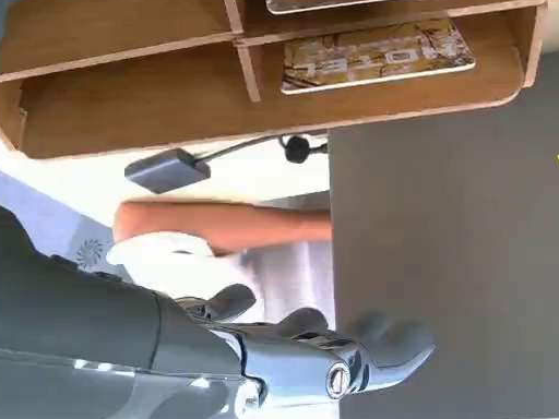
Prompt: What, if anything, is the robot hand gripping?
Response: Nothing visible

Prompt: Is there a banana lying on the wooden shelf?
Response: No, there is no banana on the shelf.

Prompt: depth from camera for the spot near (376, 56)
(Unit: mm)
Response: Approximately 151 mm.

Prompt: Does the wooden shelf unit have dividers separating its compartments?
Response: Yes, dividers separate the shelf's compartments.

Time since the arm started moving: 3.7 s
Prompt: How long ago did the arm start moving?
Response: 3.7 seconds

